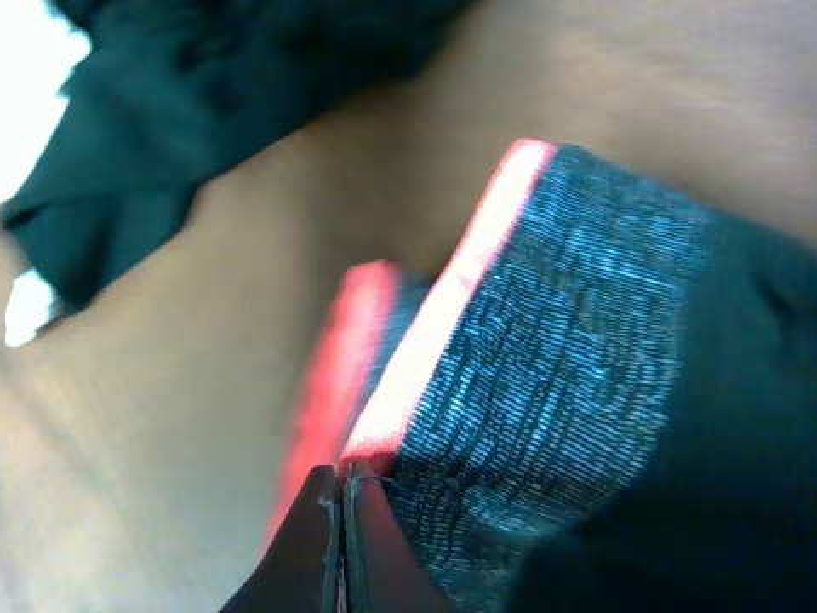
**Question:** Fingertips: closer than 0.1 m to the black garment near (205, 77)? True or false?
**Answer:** False.

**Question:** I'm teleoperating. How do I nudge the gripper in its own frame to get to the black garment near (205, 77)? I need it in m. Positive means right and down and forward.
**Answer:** (-0.080, -0.058, 0.268)

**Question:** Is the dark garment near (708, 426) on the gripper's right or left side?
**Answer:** right

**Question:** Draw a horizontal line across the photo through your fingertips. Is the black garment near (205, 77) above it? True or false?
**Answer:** True.

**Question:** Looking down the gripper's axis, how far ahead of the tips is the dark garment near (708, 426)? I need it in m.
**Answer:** 0.076

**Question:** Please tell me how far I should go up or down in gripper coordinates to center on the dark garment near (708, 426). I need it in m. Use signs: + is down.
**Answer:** 0.040

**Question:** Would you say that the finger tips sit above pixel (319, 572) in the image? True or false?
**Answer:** True.

